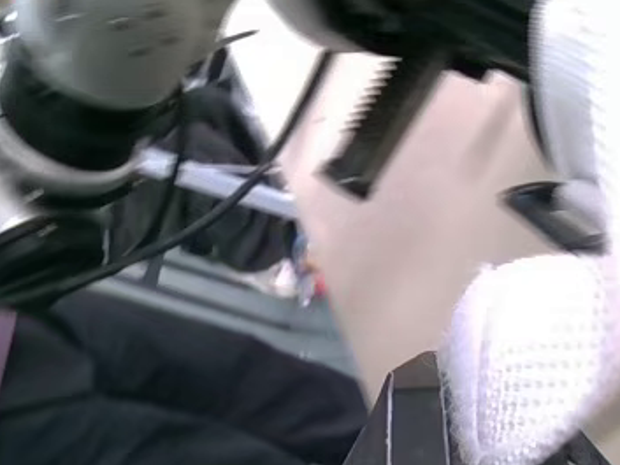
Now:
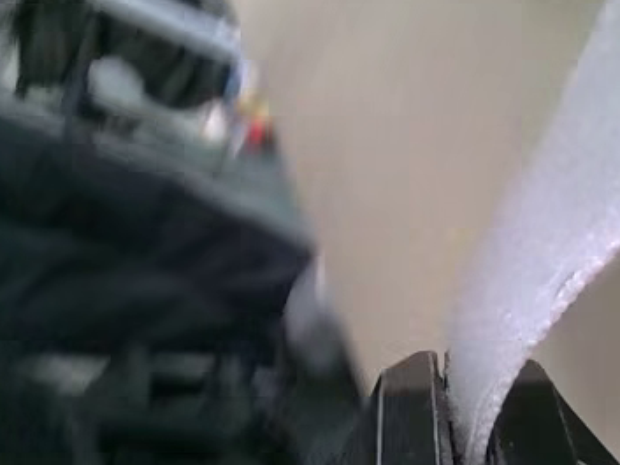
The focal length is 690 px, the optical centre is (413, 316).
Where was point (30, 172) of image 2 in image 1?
[124, 349]
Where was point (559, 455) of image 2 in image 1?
on the gripper
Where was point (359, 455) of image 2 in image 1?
on the gripper
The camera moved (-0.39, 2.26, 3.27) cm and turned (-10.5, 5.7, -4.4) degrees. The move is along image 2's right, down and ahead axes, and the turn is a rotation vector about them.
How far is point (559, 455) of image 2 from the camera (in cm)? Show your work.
Same point in image 1: it moves with the camera, so can't triangulate
Depth by eye ~ 7.0 cm
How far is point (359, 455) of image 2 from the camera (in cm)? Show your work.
Same point in image 1: it moves with the camera, so can't triangulate
Depth by eye ~ 7.2 cm
